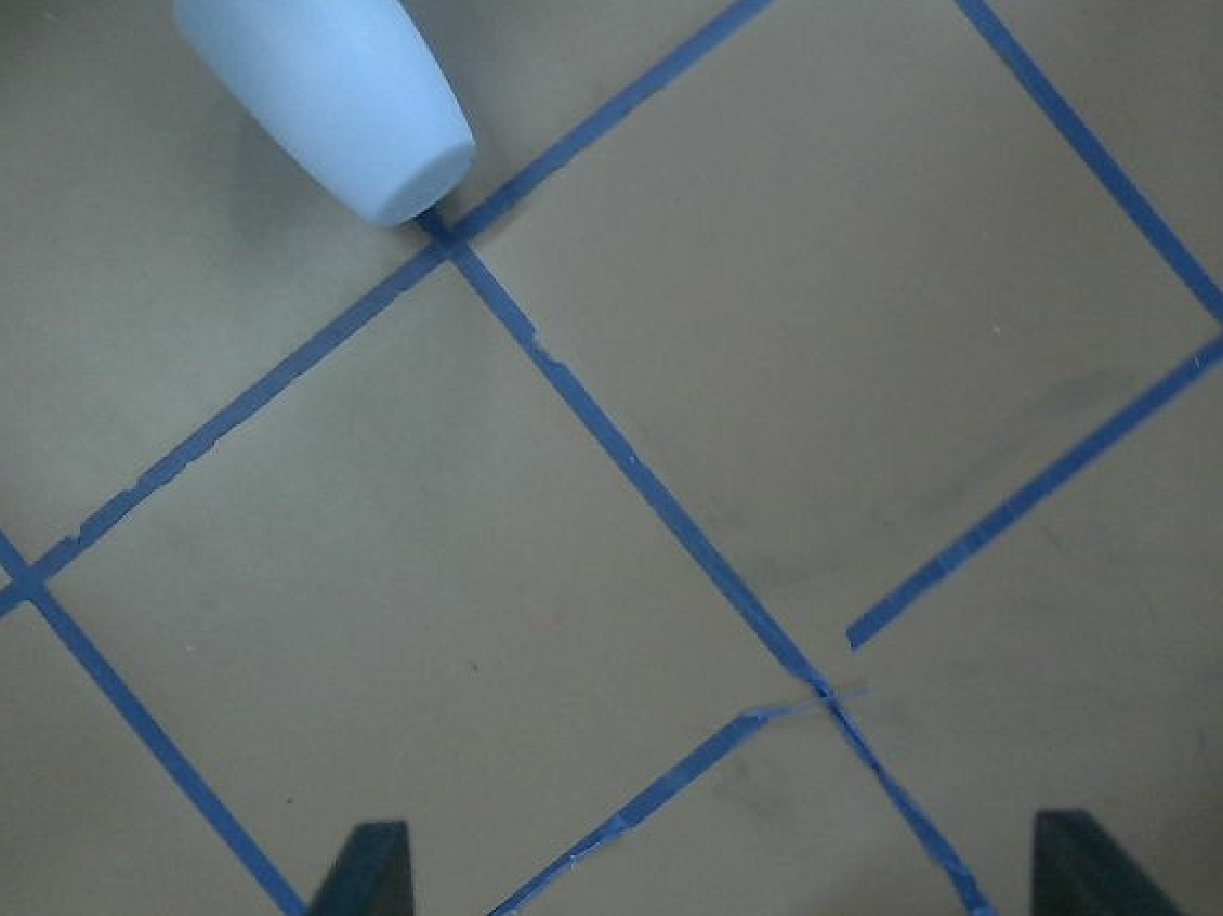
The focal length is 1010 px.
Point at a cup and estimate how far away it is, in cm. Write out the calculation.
Location: (306, 35)
Opposite edges: (262, 125), (402, 5)
Size in the image = √((402 - 262)² + (125 - 5)²) = 184 px
Actual size ≈ 7.0 cm
Distance = focal length × actual size / size in the image = 1010 × 7.0 / 184 = 38.4 cm
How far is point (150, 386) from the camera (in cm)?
44.0
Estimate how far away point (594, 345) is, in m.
0.435
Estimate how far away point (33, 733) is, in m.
0.443
